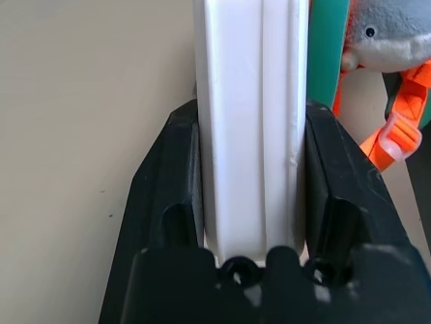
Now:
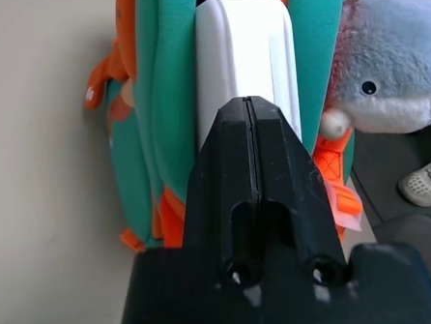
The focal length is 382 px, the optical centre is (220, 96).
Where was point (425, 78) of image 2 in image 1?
[406, 25]
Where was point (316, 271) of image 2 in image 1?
on the gripper
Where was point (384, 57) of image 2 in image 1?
[380, 11]
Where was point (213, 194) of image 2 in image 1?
on the gripper
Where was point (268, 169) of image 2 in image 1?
on the gripper
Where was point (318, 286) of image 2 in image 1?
on the gripper
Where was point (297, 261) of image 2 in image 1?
on the gripper
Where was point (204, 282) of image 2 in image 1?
on the gripper
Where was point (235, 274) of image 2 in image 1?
on the gripper
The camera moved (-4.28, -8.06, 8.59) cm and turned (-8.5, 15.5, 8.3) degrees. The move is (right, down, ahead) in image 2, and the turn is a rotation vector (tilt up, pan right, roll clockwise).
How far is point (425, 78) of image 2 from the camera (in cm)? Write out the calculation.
Same point in image 1: (406, 25)
Lens distortion: small
Without the rotation = (406, 25) rotated by (8.5, -15.5, -8.3) degrees = (280, -45)
Shift in x = 280 - 425 = -145 px
Pixels from centre = 280 - 220 = 60 px
Depth = (focal length * move right - pixels from centre * move ahead) / shift = (382 * (-4.28) - 60 * 8.59) / (-145) = (-1634.96 - 515.4) / (-145) = -2150.36 / (-145) = 14.8 cm
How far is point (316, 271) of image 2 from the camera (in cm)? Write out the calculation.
Same point in image 1: it moves with the camera, so can't triangulate
Estimated depth ~ 6.6 cm
